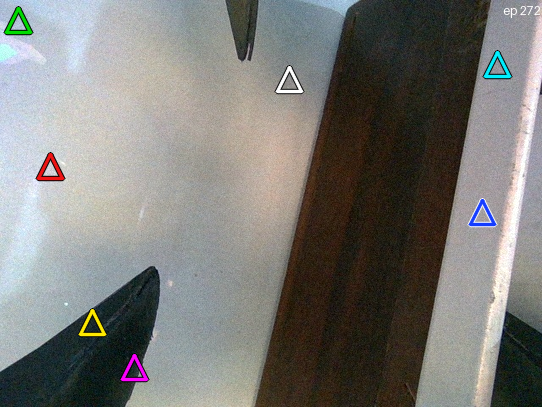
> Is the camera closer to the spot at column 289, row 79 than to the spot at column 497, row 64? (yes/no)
No.
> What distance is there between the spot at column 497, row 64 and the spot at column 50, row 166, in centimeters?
19.3 centimetres.
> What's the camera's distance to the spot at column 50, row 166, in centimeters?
17.2 centimetres.
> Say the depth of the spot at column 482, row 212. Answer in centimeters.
8.0 centimetres.
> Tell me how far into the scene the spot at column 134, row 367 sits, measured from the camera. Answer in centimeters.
8.8 centimetres.
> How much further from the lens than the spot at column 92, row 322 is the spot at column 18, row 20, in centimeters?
9.0 centimetres.
